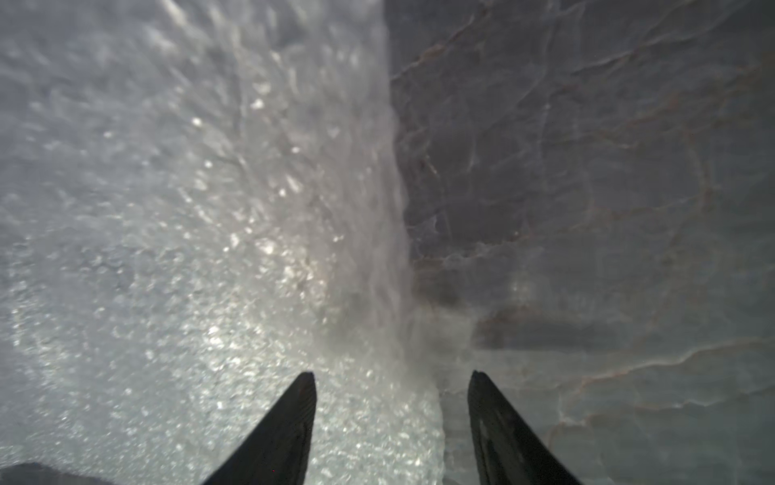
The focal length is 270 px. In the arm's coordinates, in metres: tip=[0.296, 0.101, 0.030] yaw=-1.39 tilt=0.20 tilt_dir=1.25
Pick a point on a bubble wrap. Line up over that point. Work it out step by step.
Bubble wrap: pixel (206, 266)
Where the gripper would land: (400, 343)
Gap right in the picture ≈ -0.088 m
Gap up in the picture ≈ 0.026 m
Picture right, in the arm's axes = (cos(yaw), sin(yaw)) = (cos(-1.39), sin(-1.39)) = (0.180, -0.984)
Picture up, in the arm's axes = (-sin(yaw), cos(yaw)) = (0.984, 0.180)
Move = gap right × picture right + gap up × picture up = -0.088 × (0.180, -0.984) + 0.026 × (0.984, 0.180) = (0.010, 0.091) m
Target = tip + move = (0.296, 0.101) + (0.010, 0.091) = (0.306, 0.192) m
Distance to move = √(0.010² + 0.091²) = 0.092 m
Lined up before the move (within 0.02 m)? 0.092 ≥ 0.02, so no
